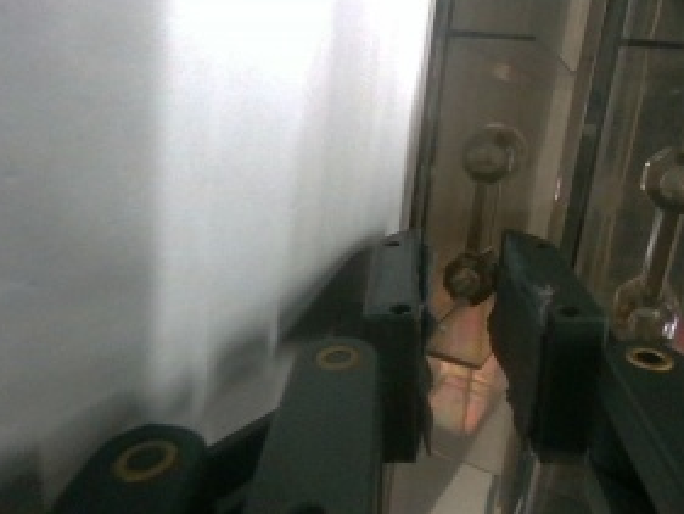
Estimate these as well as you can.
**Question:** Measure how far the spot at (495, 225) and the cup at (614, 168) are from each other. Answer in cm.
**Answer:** I don't see any cup in this image.

**Question:** distance from camera to the spot at (390, 252), in cm?
**Answer:** 8.9 centimeters

**Question:** What's the range from the camera to the spot at (371, 79), in cm?
**Answer:** 9.5 centimeters

**Question:** Find a drawer handle. Give the pixel, then the depth in cm.
**Answer:** (475, 215), 9.6 centimeters

